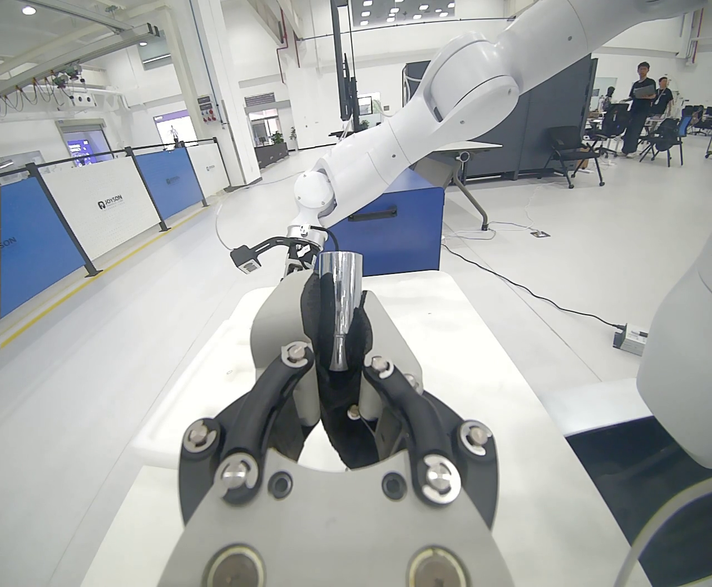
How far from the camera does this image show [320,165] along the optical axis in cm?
47.7

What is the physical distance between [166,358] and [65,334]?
1135mm

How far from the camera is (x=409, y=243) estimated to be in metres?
0.801

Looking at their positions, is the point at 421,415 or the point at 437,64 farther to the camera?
the point at 437,64

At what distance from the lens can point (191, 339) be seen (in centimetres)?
164.5

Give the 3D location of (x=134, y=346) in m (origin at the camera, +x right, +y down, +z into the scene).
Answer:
(-1.317, 0.303, 1.654)

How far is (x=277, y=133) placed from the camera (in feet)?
20.851

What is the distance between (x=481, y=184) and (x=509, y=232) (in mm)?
1986

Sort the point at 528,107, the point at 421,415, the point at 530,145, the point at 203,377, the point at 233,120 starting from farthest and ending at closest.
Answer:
the point at 233,120 → the point at 530,145 → the point at 528,107 → the point at 203,377 → the point at 421,415

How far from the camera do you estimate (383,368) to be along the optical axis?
3.48 inches

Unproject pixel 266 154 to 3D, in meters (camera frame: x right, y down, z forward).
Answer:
(-1.786, -3.477, 6.339)

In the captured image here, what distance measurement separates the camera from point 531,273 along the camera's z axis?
1835 mm

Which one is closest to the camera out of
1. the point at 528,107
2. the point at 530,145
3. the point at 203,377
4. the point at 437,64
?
the point at 437,64

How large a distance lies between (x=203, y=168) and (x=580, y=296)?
5.639m

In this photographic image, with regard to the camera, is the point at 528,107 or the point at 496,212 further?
the point at 528,107

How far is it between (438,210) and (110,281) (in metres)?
3.241

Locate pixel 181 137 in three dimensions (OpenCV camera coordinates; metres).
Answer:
(-3.199, -3.243, 5.143)

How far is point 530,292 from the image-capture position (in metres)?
1.659

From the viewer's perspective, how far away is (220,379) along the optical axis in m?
0.469

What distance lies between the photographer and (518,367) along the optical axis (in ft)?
3.955

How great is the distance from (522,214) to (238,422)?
3480mm

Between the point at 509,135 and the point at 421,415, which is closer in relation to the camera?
the point at 421,415

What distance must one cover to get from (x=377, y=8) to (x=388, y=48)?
69.1 centimetres
